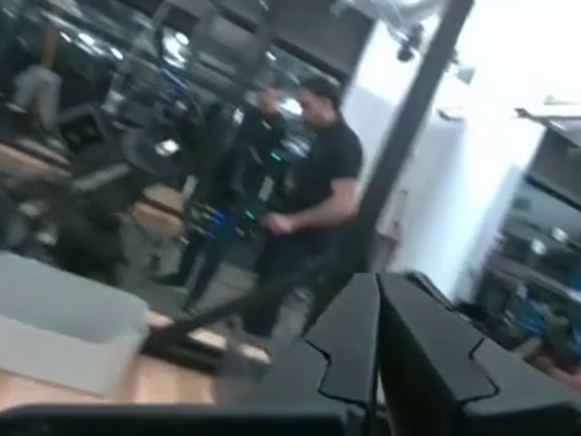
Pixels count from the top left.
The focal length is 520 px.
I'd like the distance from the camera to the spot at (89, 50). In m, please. 4.284 meters
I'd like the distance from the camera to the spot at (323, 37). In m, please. 4.772 meters
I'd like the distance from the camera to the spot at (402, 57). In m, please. 4.824 meters
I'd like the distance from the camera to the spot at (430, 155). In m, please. 5.136 meters
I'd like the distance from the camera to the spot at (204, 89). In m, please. 4.487 meters
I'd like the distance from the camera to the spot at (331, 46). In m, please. 4.785 meters
